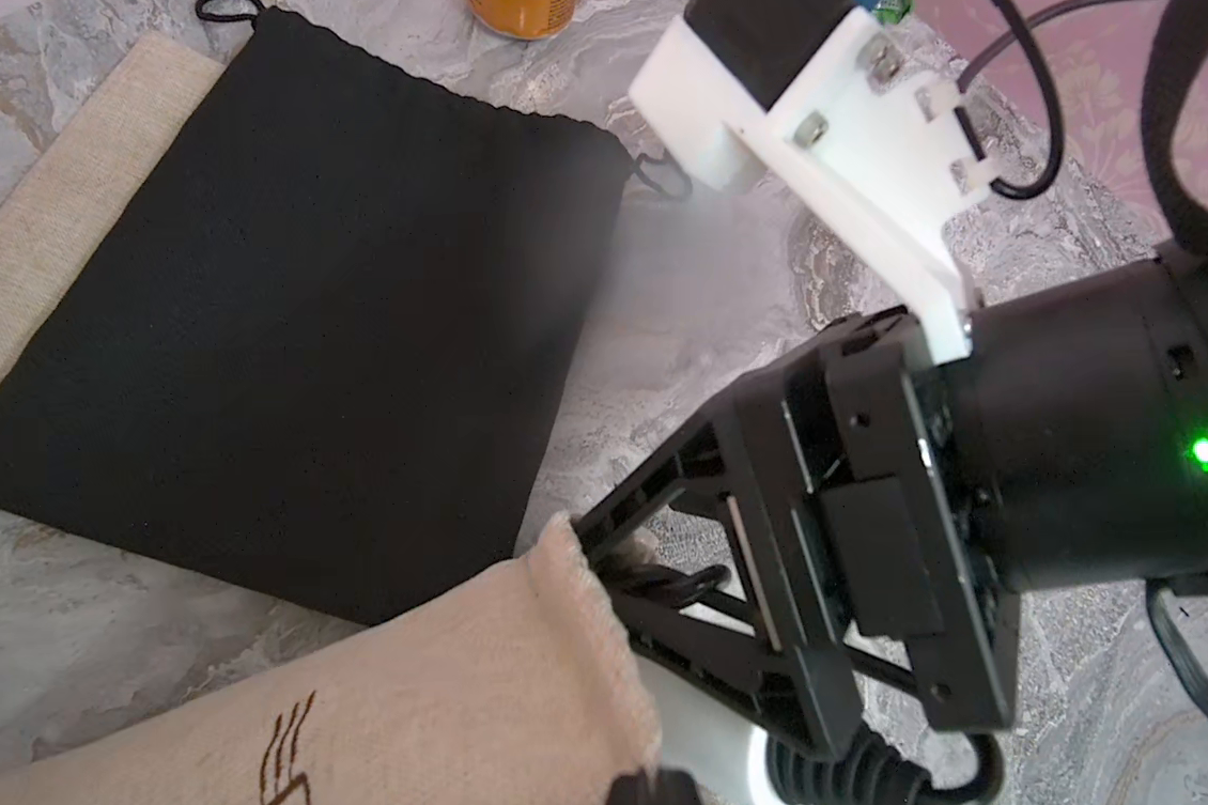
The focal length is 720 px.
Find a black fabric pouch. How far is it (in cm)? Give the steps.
Pixel: (274, 406)
Edges: (198, 569), (364, 51)
Apparent size = √((364 - 198)² + (569 - 51)²) = 544 px
Actual size ≈ 24.2 cm
Depth = focal length · actual size / apparent size = 720 · 24.2 / 544 = 32.0 cm
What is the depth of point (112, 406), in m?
0.279
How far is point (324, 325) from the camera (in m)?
0.309
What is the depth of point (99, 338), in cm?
28.7
